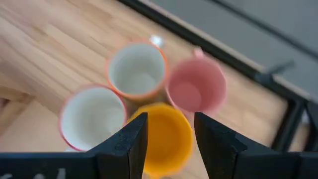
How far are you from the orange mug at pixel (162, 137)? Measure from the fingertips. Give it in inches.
Around 5.2 inches.
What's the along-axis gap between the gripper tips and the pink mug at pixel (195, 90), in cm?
Around 20.2 centimeters.
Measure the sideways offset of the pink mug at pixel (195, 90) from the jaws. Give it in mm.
Right 63 millimeters.
